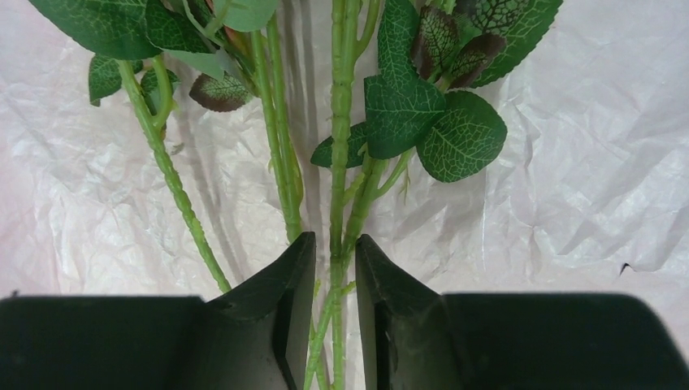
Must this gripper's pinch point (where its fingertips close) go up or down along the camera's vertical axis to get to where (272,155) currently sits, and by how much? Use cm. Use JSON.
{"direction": "up", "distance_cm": 3.6}

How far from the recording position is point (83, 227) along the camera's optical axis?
0.178 meters

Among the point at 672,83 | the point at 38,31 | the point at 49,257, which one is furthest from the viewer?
the point at 49,257

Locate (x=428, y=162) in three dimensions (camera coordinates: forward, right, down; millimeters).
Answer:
(127, 32, -13)

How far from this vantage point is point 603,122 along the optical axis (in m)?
0.132

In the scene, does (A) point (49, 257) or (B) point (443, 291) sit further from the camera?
(A) point (49, 257)

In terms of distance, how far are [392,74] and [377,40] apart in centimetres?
2.4

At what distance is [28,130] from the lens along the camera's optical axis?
16.2 cm

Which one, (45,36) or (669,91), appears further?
(45,36)

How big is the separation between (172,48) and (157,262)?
0.114 metres

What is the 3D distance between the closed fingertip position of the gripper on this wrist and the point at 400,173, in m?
0.040

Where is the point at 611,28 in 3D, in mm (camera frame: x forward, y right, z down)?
(121, 94, -60)

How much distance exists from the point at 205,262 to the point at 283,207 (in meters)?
0.047

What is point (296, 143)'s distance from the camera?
0.493ft

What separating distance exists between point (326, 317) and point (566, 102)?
0.458 ft

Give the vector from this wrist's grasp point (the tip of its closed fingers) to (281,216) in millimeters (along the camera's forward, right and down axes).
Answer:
(16, -25, -10)

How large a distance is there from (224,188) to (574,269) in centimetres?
16.3

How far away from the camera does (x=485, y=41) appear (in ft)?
0.364

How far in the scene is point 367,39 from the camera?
131mm

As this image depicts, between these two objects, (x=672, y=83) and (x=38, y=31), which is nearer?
(x=672, y=83)

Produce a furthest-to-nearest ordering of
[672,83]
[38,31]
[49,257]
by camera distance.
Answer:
[49,257], [38,31], [672,83]

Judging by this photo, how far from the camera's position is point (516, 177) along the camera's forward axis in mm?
145

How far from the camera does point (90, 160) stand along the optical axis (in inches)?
6.50

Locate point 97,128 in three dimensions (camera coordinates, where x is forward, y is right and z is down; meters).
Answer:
(0.160, -0.111, -0.032)

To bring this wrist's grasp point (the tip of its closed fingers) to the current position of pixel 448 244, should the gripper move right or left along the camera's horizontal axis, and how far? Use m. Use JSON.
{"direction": "right", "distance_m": 0.052}

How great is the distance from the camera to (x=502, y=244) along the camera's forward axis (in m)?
0.156

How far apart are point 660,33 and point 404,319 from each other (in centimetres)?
14.6
